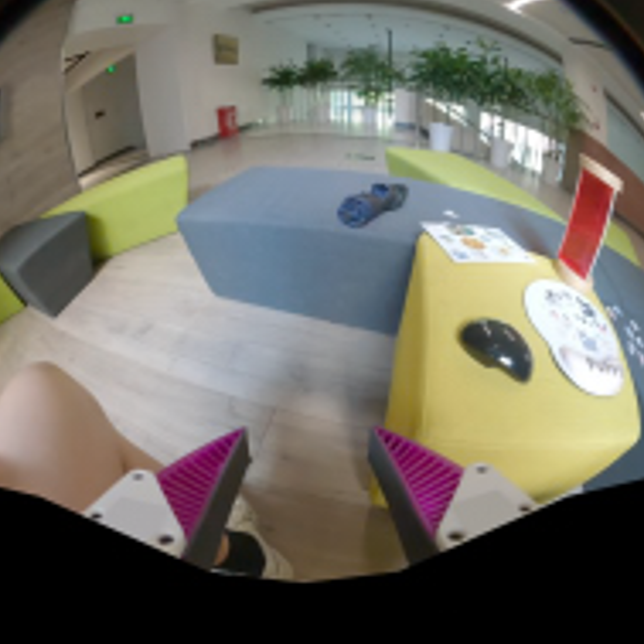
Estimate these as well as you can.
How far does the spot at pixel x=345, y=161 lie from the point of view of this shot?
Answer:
Maybe 2.68 m.
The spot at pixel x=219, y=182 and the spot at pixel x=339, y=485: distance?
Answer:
I'd say 2.51 m.
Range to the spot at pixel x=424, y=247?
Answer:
The spot at pixel x=424, y=247 sits about 0.49 m away.
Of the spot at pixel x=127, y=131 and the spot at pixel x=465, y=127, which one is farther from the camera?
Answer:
The spot at pixel x=127, y=131 is deeper.
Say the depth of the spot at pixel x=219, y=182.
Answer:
The depth is 2.30 m.
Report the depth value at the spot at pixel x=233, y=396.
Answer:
Roughly 0.75 m from the viewpoint.
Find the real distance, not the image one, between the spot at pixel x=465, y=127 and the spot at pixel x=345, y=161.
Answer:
approx 2.73 m
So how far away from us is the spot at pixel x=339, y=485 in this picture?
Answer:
The depth is 0.59 m.
